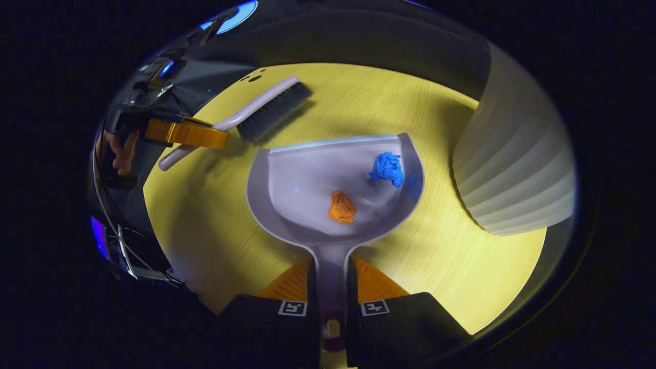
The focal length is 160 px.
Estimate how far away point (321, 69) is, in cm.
34.7
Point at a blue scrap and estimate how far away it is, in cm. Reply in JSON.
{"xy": [387, 168], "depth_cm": 17.1}
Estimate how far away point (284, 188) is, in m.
0.187
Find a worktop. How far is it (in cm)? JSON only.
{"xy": [441, 257], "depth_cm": 13.7}
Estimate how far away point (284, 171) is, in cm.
19.1
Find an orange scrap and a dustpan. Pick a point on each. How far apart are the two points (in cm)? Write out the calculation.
Orange scrap: pixel (342, 207), depth ≈ 17.1 cm
Dustpan: pixel (307, 179), depth ≈ 18.7 cm
Offset in the image plane ≈ 5.2 cm
Depth offset = 18.7 - 17.1 = 1.6 cm
Straight-line distance = sqrt(offset in the image plane^2 + depth offset^2) = sqrt(5.2^2 + 1.6^2) = 5.4 cm
